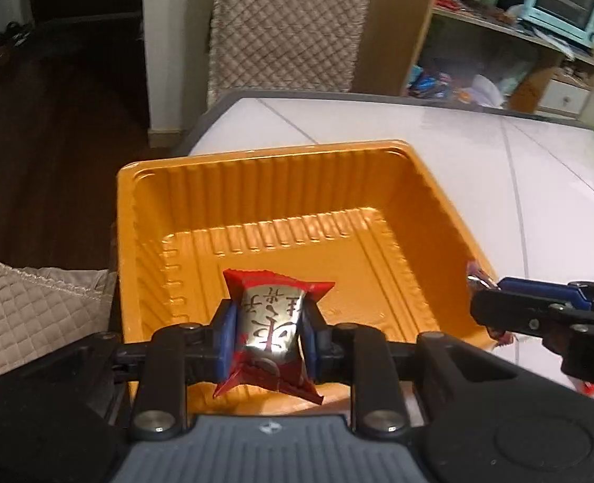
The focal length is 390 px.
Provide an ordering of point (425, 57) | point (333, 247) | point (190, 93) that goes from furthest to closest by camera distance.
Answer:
point (190, 93), point (425, 57), point (333, 247)

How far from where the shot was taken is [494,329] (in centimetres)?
18.2

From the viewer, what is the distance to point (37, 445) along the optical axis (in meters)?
0.047

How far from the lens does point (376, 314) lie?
12.93 inches

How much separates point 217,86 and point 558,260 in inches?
39.12

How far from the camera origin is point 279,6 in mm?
933

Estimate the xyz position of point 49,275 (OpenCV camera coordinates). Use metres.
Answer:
(-0.466, 0.073, 0.634)

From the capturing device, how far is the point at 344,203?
0.389 metres

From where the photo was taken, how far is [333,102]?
0.528 meters

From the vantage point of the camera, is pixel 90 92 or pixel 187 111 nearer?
pixel 187 111

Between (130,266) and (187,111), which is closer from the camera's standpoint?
(130,266)

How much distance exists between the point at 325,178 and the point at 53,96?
6.369 feet

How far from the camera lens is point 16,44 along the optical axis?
73.63 inches

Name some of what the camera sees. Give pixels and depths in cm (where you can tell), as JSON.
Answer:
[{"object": "orange tray", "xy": [258, 174], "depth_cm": 33.6}, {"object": "red-and-silver candy", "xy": [271, 332]}, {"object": "tabletop", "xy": [516, 154], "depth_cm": 54.3}]

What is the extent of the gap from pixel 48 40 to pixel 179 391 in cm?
290.6

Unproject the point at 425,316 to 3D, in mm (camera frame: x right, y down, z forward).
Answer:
(115, 68, 334)

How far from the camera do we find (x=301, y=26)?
99.0cm

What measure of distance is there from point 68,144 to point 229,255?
1494 mm
